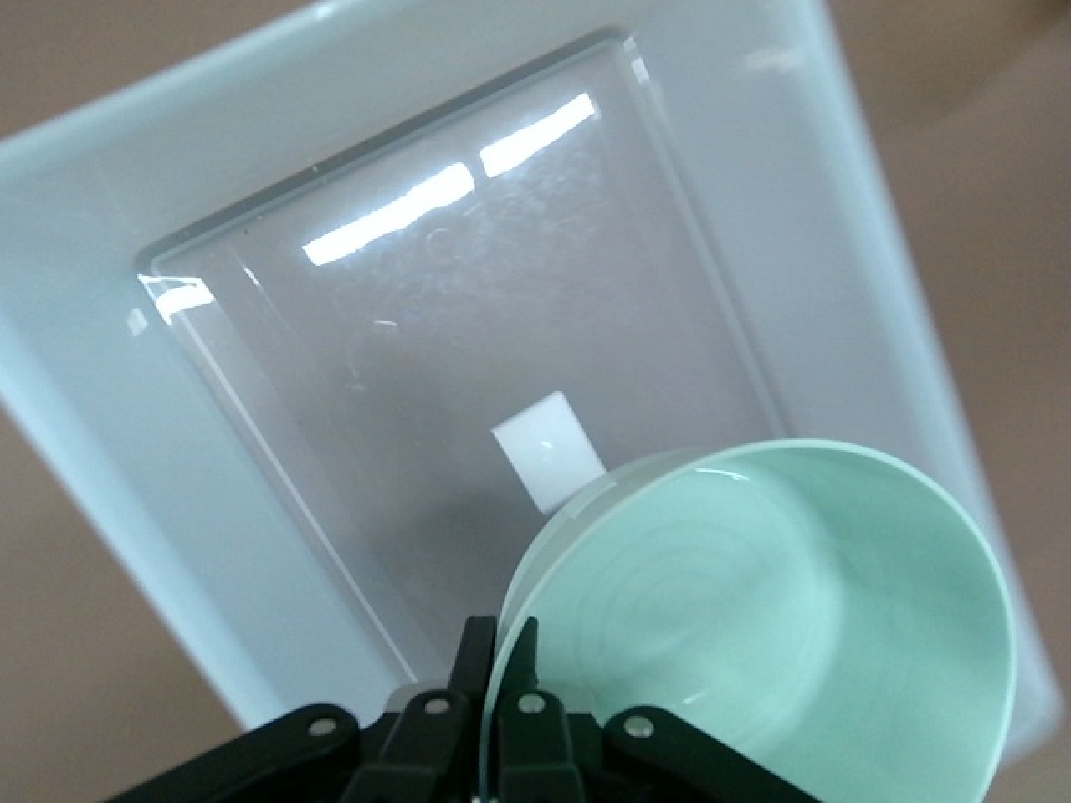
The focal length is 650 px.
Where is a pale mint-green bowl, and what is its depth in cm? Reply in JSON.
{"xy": [794, 594], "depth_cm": 18.8}
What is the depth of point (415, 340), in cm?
27.5
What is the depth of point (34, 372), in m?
0.170
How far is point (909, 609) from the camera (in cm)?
16.8
